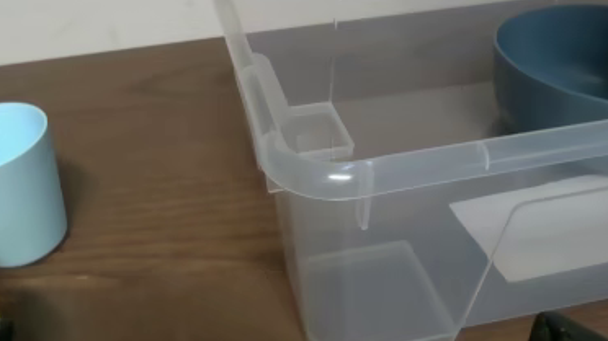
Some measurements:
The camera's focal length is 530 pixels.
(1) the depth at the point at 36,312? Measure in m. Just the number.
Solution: 0.297
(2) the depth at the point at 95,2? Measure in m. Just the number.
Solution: 0.542
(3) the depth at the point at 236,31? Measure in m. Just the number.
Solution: 0.269
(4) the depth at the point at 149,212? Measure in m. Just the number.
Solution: 0.366
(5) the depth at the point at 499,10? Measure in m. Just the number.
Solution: 0.453
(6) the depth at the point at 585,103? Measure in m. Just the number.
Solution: 0.335
